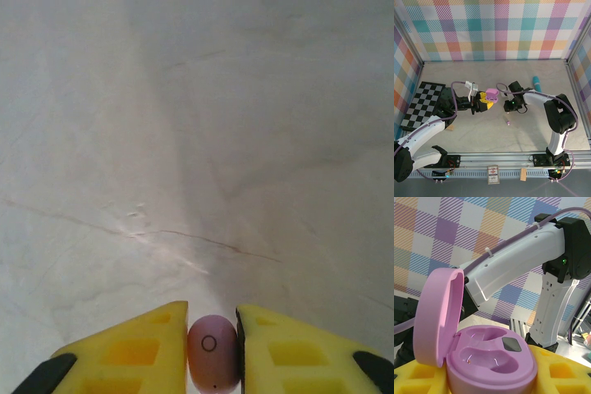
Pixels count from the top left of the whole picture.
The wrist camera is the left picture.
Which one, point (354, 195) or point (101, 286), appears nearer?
point (354, 195)

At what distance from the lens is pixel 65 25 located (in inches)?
4.22

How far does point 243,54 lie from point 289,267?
0.062 meters

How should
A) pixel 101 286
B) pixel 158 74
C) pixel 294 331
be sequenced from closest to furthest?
pixel 294 331 < pixel 158 74 < pixel 101 286

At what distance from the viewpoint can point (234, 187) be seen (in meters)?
0.096

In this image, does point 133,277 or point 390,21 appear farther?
point 133,277

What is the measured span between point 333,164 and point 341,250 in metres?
0.024

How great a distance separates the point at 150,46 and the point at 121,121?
0.025 metres

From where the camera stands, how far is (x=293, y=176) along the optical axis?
0.089 m

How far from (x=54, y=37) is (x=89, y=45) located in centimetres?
1.5

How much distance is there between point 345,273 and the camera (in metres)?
0.089

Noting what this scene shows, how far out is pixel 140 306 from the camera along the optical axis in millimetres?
119

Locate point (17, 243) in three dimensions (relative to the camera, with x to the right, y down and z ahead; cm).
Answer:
(-7.6, 2.0, 13.7)

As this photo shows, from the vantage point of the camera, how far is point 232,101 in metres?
0.091

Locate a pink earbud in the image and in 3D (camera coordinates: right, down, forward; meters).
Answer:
[213, 351], at (0.004, 0.042, 0.086)

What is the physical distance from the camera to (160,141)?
102 millimetres

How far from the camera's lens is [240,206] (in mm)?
96

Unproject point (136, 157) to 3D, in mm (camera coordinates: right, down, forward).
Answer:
(-20, -13, 107)
